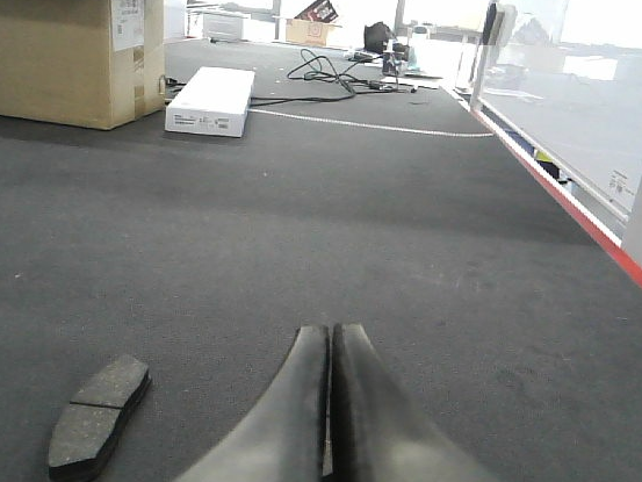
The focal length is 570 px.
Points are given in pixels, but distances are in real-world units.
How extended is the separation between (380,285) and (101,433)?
30.2cm

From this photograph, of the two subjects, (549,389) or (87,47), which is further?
(87,47)

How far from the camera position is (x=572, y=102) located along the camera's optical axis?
1015 millimetres

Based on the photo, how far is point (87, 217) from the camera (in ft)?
2.130

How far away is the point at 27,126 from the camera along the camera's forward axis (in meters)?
0.978

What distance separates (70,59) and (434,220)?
0.663 metres

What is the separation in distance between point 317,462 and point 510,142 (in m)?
1.274

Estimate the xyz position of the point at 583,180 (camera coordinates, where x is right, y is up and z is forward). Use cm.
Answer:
(41.7, 9.6, 90.8)

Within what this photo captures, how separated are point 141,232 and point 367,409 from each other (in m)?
0.572

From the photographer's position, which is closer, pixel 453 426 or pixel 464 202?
pixel 453 426

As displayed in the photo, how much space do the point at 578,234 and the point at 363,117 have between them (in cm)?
73.5

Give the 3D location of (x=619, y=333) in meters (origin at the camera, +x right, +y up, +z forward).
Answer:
(0.272, -0.085, 0.526)

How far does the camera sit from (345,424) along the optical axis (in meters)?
0.091

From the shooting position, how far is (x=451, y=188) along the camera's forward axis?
2.958 ft

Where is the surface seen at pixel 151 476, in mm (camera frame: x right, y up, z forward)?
(-94, -131, 327)

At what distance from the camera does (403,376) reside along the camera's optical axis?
0.431m

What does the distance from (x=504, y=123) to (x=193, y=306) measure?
1.138 m

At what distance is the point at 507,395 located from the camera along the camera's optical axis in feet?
1.390

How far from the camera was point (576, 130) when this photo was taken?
97.9 cm

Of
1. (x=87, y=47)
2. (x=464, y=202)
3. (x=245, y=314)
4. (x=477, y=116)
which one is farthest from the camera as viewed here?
(x=477, y=116)

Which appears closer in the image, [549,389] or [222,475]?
[222,475]

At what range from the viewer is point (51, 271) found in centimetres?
52.8

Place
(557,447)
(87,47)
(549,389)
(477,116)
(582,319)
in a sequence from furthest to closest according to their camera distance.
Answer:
(477,116) → (87,47) → (582,319) → (549,389) → (557,447)
